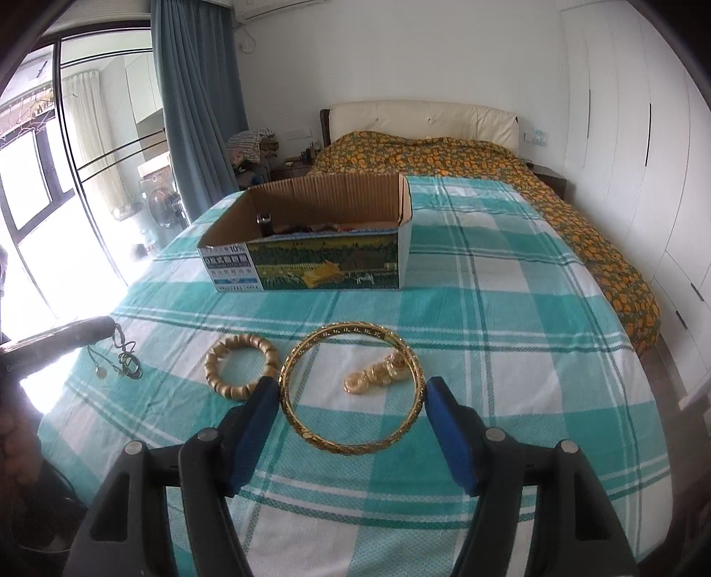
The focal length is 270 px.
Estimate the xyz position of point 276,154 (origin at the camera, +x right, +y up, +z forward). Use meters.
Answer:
(-0.714, 1.476, 2.270)

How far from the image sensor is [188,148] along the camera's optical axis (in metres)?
1.346

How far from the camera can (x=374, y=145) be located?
5.997ft

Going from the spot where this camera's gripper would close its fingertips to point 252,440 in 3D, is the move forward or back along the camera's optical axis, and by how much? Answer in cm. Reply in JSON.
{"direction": "back", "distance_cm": 4.9}

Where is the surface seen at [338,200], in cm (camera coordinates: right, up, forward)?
(-2.0, 19.0, 46.2)

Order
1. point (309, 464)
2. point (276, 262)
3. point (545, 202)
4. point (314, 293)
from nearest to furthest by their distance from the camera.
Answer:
point (309, 464), point (276, 262), point (314, 293), point (545, 202)

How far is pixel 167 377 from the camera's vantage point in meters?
0.268

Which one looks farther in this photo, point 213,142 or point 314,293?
point 213,142

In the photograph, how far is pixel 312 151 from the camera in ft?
7.515

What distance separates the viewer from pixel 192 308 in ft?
1.184

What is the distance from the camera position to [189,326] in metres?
0.331

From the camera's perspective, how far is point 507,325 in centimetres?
27.4

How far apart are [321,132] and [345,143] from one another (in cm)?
48.9

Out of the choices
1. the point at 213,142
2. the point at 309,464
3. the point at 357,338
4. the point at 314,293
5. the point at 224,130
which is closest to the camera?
the point at 309,464

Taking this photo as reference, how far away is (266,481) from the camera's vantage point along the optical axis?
7.19 inches

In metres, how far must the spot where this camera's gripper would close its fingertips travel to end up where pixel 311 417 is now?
0.119

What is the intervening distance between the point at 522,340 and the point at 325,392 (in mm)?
217

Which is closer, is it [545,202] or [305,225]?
[305,225]

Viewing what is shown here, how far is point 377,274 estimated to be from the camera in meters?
0.327

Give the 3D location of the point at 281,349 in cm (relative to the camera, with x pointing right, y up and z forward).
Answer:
(-7.5, -4.7, 28.8)

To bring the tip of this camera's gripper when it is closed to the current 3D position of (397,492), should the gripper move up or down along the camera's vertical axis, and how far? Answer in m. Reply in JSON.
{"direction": "down", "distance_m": 0.103}

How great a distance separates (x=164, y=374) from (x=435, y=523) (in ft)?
1.067

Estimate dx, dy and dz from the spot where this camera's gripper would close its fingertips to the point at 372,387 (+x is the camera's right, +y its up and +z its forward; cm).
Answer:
(1.9, -3.7, 11.3)

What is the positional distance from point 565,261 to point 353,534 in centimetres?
46.7

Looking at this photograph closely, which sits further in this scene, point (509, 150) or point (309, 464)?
point (509, 150)

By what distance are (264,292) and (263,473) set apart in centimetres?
24.3

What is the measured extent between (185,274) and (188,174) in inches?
60.48
